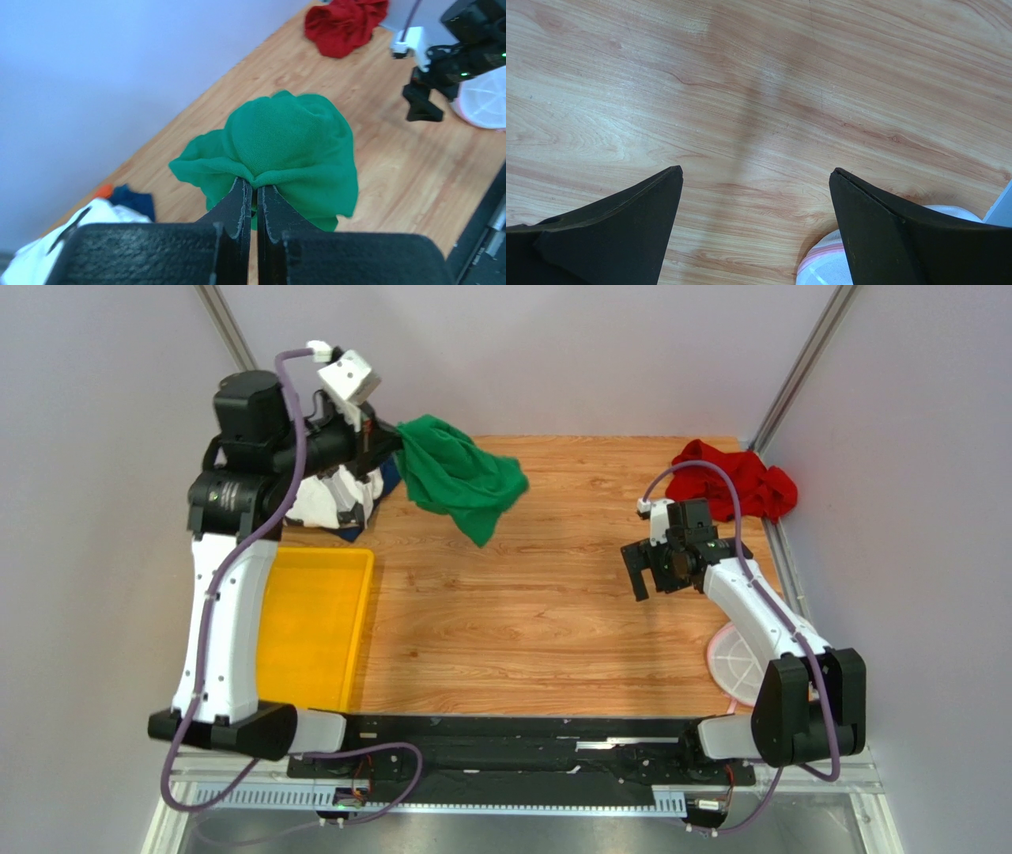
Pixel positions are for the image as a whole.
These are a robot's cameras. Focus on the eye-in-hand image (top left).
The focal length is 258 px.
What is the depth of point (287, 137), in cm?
12.9
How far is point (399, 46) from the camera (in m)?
0.439
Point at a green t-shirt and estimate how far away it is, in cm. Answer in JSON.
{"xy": [291, 142], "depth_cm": 12.9}
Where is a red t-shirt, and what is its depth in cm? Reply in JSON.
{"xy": [344, 23], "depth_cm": 74.5}
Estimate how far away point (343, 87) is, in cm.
71.6
